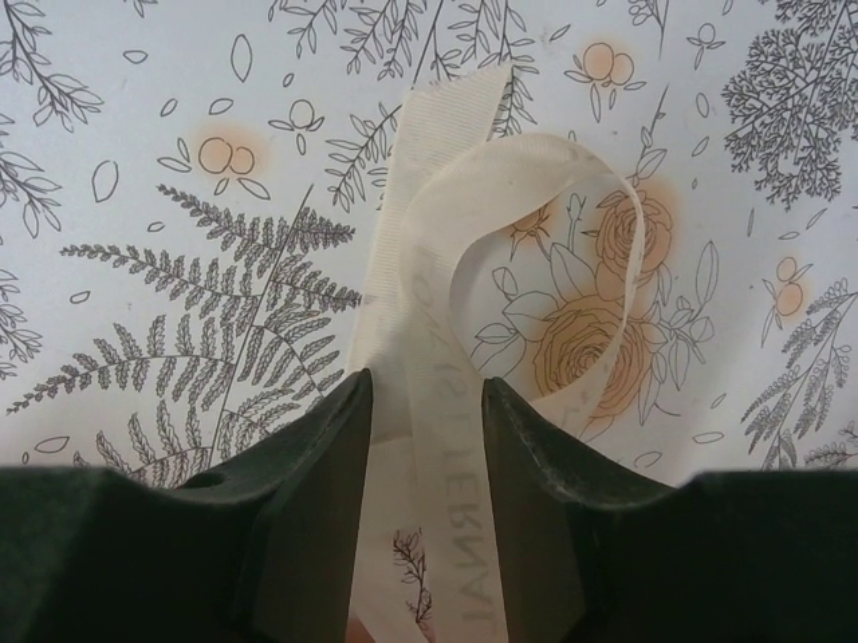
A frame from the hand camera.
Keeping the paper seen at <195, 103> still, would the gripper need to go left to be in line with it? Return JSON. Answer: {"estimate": true}
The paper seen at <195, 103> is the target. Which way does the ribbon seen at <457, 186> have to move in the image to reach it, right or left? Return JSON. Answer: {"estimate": "left"}
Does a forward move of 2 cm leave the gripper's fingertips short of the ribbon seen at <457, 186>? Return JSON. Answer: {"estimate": true}
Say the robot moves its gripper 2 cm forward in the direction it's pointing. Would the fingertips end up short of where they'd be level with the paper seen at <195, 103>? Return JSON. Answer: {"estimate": true}
